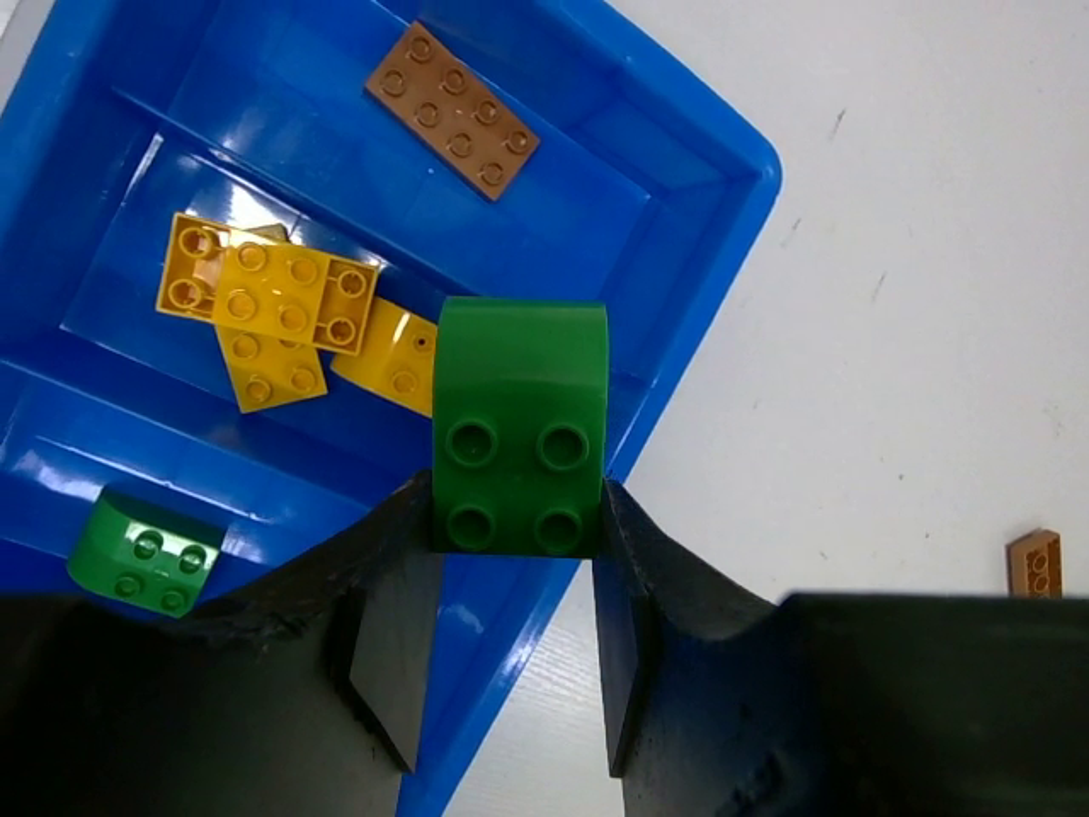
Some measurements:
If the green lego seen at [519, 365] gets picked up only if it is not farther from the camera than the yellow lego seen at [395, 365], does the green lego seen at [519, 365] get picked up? yes
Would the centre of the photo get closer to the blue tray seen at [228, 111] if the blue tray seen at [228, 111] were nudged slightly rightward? yes
